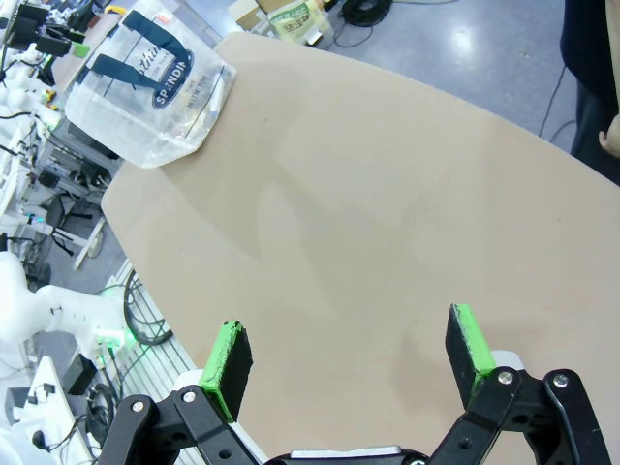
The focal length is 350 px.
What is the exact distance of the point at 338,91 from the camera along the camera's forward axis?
585mm

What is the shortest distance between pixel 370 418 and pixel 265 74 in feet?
2.20

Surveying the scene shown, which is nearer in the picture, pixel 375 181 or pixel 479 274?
pixel 479 274

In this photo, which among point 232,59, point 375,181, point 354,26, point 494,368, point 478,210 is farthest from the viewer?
point 354,26

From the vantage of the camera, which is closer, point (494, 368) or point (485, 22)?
point (494, 368)

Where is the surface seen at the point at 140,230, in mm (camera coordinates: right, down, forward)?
(-373, -21, 706)

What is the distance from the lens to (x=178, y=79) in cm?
62.1

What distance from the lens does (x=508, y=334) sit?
359 mm

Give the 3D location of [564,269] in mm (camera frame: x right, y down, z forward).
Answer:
(310, 37, 348)

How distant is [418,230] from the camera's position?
17.65 inches

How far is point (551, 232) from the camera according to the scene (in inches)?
14.48

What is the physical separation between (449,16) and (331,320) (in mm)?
1929

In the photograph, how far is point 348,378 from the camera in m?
0.43

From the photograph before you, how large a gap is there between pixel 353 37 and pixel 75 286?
2801mm

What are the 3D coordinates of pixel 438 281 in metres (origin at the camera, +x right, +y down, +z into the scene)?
(0.160, 0.052, 0.417)

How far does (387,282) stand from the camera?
1.460 feet

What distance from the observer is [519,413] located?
78mm

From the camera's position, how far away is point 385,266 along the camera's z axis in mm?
453

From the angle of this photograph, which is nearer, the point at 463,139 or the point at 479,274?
the point at 479,274

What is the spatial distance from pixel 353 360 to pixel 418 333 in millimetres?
91

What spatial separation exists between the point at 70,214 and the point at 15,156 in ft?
2.63

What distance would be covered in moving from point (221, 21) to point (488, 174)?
2.79 m

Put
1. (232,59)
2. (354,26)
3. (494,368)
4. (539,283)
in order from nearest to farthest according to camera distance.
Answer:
1. (494,368)
2. (539,283)
3. (232,59)
4. (354,26)
